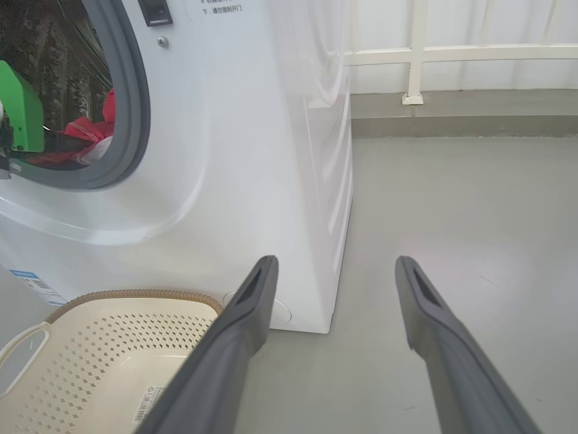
In camera coordinates, the pale railing at x=514, y=53 has a depth of 77 centimetres.
Out of pixel x=53, y=296 and pixel x=167, y=134, closest to the camera is pixel x=167, y=134.
The vector from the pale railing at x=514, y=53 to pixel x=427, y=45 has a length of 25 centimetres.
The z-distance from the camera to pixel x=40, y=207 is 43 centimetres.
Pixel x=167, y=134 appears at a camera distance of 29 centimetres.
From where the picture was taken, pixel x=534, y=263 is about 49 centimetres away.
A straight line from pixel x=502, y=167 to pixel x=167, y=134 would be 80 centimetres long.
Seen from the camera, pixel x=502, y=167 lies at a depth of 72 centimetres.
